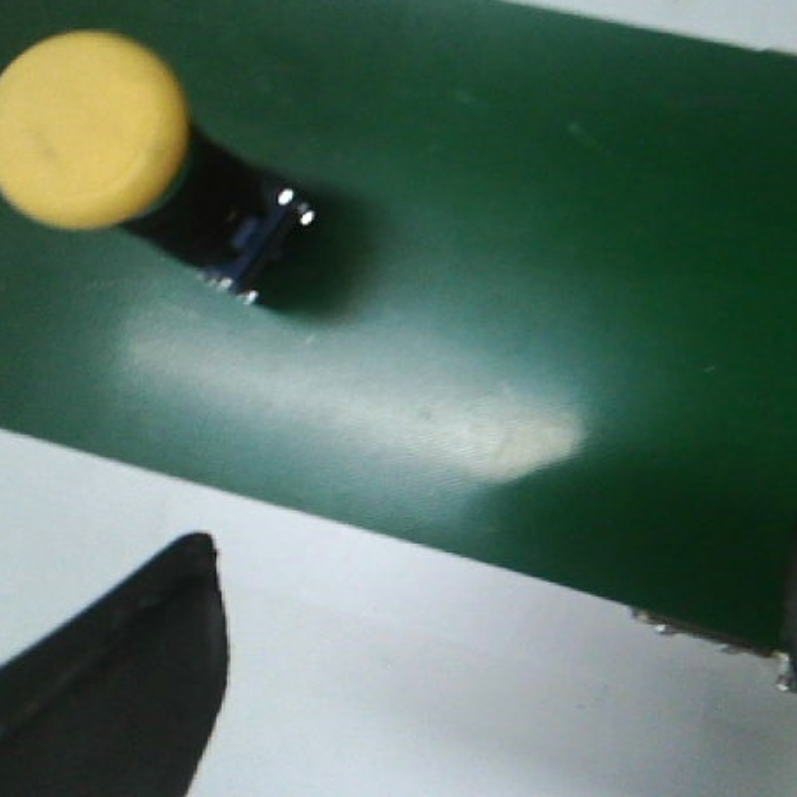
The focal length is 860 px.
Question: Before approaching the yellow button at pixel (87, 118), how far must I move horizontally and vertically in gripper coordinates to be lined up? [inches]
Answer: You'd move 2.8in to the left and 2.2in up.

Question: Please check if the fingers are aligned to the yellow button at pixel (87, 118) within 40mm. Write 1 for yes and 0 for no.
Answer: 0

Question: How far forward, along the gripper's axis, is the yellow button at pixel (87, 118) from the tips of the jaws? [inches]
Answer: Close to 2.1in.

